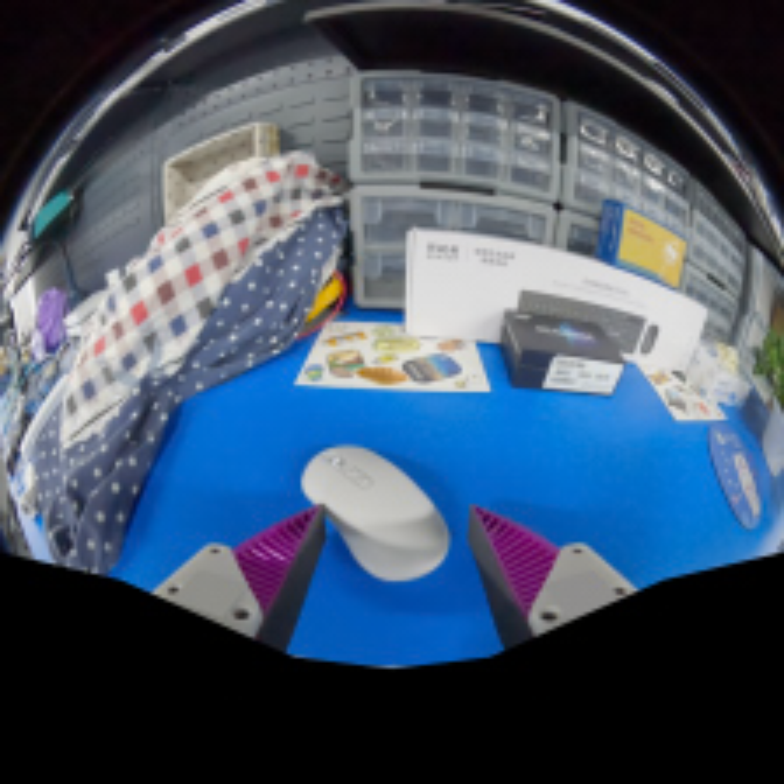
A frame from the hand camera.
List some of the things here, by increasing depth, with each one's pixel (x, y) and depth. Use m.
checkered cloth: [148, 320]; 0.229 m
small black box: [540, 351]; 0.289 m
clear plastic drawer cabinet: [575, 232]; 0.328 m
clear plastic drawer cabinet: [379, 215]; 0.359 m
sticker sheet: [344, 355]; 0.364 m

